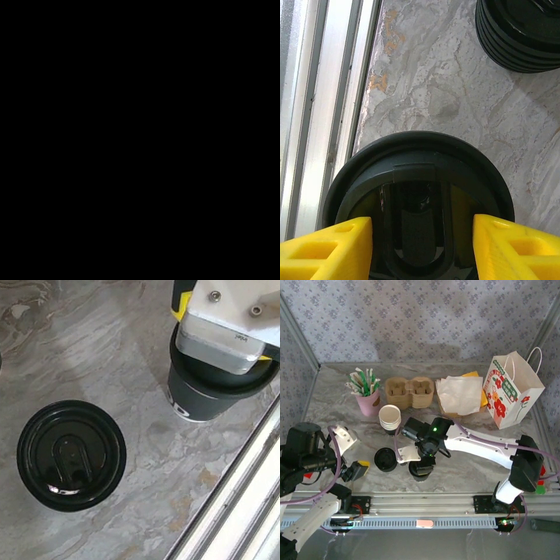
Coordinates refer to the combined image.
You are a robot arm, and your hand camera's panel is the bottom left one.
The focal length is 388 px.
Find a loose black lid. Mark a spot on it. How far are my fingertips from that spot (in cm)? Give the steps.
Where the fingertips would meet: at (105, 544), depth ~ 9.3 cm
Loose black lid: at (72, 456), depth ~ 33.1 cm
Forward = object depth - fingertip depth = 33.1 - 9.3 = 23.8 cm
Right of the fingertips ~ -2.5 cm
Down from the fingertips ~ 1.5 cm
Total distance = sqrt(forward**2 + right**2 + down**2) = sqrt(23.8**2 + (-2.5)**2 + 1.5**2) = 24.0 cm
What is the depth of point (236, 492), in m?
0.38
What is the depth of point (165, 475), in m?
0.39
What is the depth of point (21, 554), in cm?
35.9
